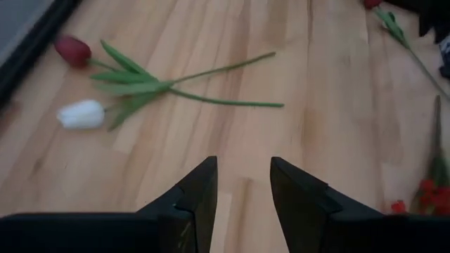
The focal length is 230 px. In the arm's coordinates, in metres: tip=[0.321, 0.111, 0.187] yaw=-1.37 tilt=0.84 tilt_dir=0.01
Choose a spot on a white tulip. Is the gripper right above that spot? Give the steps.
White tulip: pixel (81, 114)
Where the gripper would land: (204, 214)
Gap right in the picture ≈ -0.151 m
Gap up in the picture ≈ 0.101 m
Picture right, in the arm's axes = (cos(yaw), sin(yaw)) = (cos(-1.37), sin(-1.37)) = (0.199, -0.980)
Picture up, in the arm's axes = (-sin(yaw), cos(yaw)) = (0.980, 0.199)
Move = gap right · picture right + gap up · picture up = -0.151 · (0.199, -0.980) + 0.101 · (0.980, 0.199) = (0.069, 0.168) m
Target = tip + move = (0.321, 0.111) + (0.069, 0.168) = (0.390, 0.279) m
Length of the move = √(0.069² + 0.168²) = 0.182 m
Lined up (within 0.02 m)? 0.182 ≥ 0.02, so no
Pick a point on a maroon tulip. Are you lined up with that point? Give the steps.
Maroon tulip: pixel (72, 50)
Where the gripper would land: (204, 214)
Gap right in the picture ≈ -0.184 m
Gap up in the picture ≈ 0.190 m
Picture right, in the arm's axes = (cos(yaw), sin(yaw)) = (cos(-1.37), sin(-1.37)) = (0.199, -0.980)
Picture up, in the arm's axes = (-sin(yaw), cos(yaw)) = (0.980, 0.199)
Move = gap right · picture right + gap up · picture up = -0.184 · (0.199, -0.980) + 0.190 · (0.980, 0.199) = (0.150, 0.218) m
Target = tip + move = (0.321, 0.111) + (0.150, 0.218) = (0.471, 0.329) m
Length of the move = √(0.150² + 0.218²) = 0.265 m
Lined up (within 0.02 m)? 0.265 ≥ 0.02, so no
